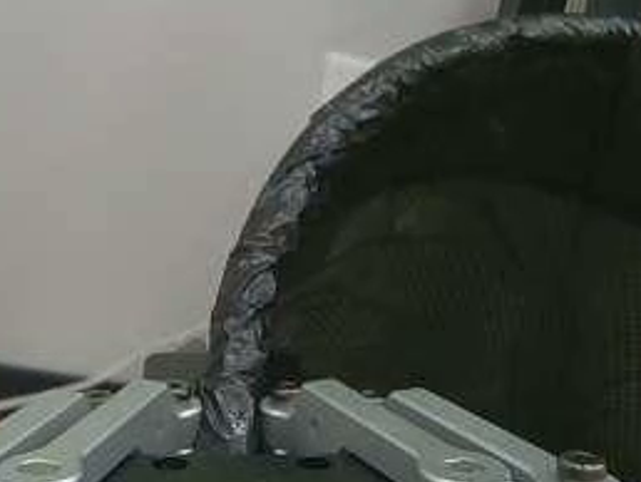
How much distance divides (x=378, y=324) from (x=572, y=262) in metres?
0.06

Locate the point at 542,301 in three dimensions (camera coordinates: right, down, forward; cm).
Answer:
(5.9, 1.6, 27.8)

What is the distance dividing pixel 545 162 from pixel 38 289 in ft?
2.56

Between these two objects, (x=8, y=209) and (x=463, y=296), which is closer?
(x=463, y=296)

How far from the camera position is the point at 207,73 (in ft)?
3.05

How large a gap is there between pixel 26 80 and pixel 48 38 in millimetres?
46

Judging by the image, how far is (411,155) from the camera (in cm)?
25.1

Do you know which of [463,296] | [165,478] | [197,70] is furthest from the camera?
[197,70]

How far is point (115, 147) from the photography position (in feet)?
3.07

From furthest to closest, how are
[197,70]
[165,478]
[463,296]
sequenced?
1. [197,70]
2. [463,296]
3. [165,478]

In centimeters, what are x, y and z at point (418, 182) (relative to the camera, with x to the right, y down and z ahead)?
(2.5, -1.5, 26.0)

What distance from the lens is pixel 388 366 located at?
0.26 m

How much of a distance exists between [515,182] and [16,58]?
722 mm

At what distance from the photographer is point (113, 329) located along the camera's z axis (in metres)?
0.99

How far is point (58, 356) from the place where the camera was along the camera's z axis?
99.3cm

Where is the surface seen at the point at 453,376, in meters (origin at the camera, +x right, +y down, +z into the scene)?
(0.034, 0.035, 0.272)

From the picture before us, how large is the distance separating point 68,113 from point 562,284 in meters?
0.72

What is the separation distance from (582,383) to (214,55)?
0.70 metres

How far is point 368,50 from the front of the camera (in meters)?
0.95

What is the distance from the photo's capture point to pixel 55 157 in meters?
0.93

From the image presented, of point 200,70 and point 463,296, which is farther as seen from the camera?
point 200,70

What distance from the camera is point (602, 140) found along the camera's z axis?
0.26 meters
